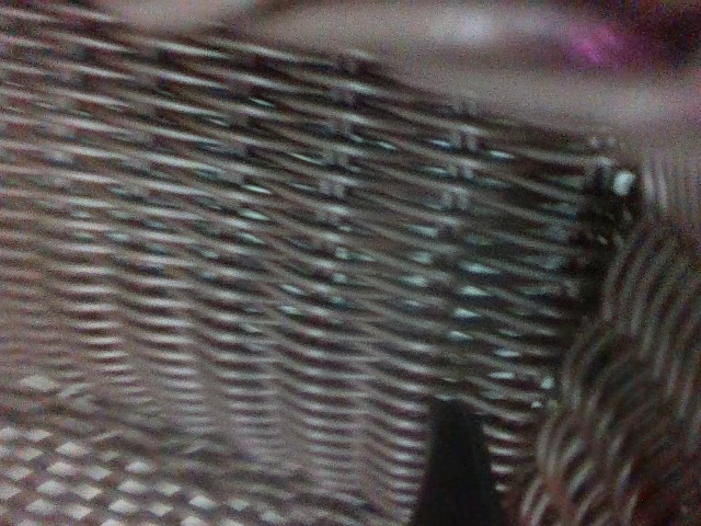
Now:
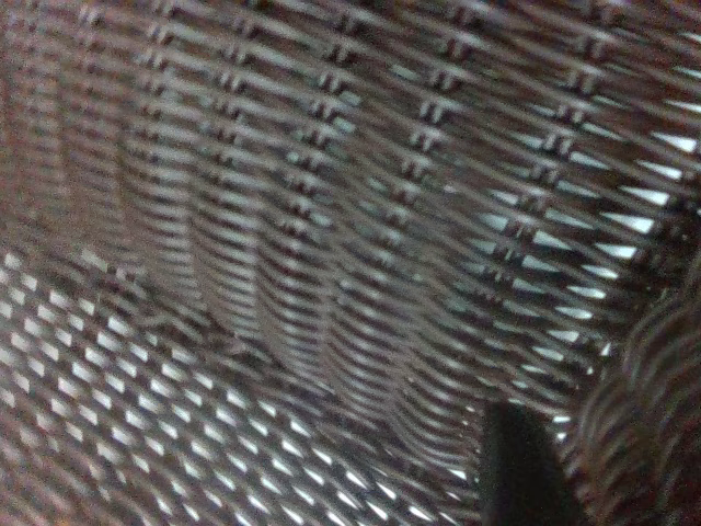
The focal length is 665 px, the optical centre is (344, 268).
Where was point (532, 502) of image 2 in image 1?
on the gripper
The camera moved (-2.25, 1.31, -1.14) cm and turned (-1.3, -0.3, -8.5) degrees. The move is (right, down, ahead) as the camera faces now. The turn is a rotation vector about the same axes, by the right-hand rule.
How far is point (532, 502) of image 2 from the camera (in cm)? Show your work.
Match in image 1: it moves with the camera, so can't triangulate
Depth ≈ 9.0 cm
